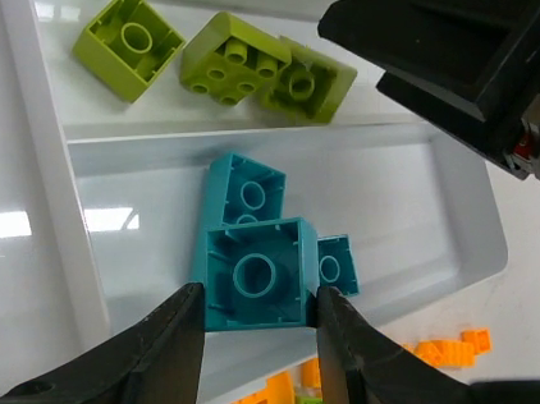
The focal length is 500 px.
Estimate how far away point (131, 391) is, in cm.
7.4
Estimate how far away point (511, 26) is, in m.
0.145
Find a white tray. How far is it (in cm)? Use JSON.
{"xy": [408, 193], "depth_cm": 32.9}
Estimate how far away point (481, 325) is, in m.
0.358
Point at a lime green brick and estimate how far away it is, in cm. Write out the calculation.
Pixel: (127, 44)
Edge pixels: (98, 77), (156, 13)
Size in pixels = √((156 - 98)² + (77 - 13)²) = 86 px
Physical size ≈ 3.7 cm
Distance from the camera = focal length × physical size / size in pixels = 500 × 3.7 / 86 = 21.5 cm
